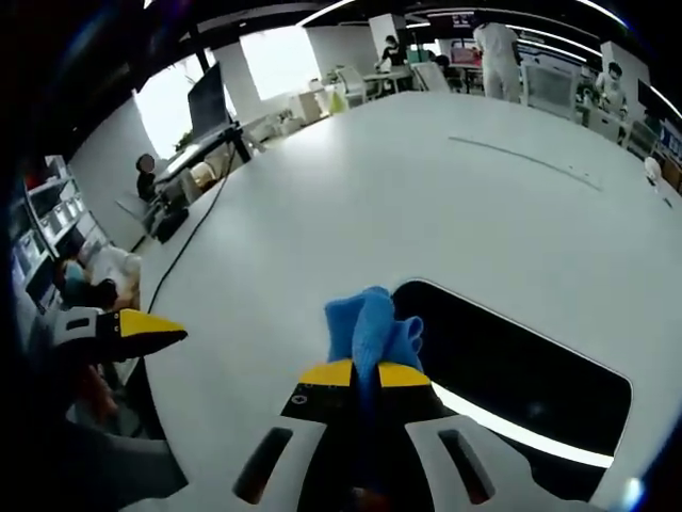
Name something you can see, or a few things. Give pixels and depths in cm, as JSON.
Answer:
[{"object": "white counter", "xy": [351, 193], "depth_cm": 26.5}, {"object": "blue cloth", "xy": [369, 328], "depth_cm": 10.8}]

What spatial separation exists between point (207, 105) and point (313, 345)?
828 mm

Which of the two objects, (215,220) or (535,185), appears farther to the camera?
(215,220)

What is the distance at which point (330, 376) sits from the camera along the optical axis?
8.7 centimetres

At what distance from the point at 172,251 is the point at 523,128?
78.2cm

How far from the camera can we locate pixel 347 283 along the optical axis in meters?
0.179

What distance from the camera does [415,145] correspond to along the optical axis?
0.328m

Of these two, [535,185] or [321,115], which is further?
[321,115]

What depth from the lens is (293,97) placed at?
3.478 meters

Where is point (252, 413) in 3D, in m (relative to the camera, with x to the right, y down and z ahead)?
(-0.074, 0.108, 0.120)

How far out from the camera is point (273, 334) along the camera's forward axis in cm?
16.2

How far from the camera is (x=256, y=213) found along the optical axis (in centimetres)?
29.7

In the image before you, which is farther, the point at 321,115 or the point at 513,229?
the point at 321,115

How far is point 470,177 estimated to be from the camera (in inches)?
9.39

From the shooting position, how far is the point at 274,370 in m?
0.141

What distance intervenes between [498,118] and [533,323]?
538 millimetres

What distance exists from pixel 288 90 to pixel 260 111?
0.788 metres

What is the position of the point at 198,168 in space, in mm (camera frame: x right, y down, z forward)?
(-2524, -1499, 2733)
